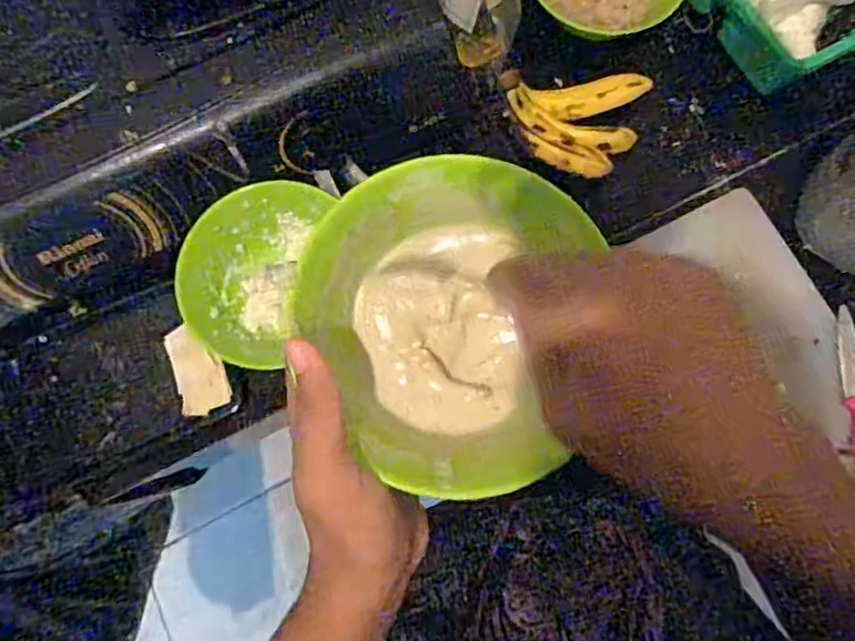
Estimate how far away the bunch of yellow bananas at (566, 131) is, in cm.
59.5
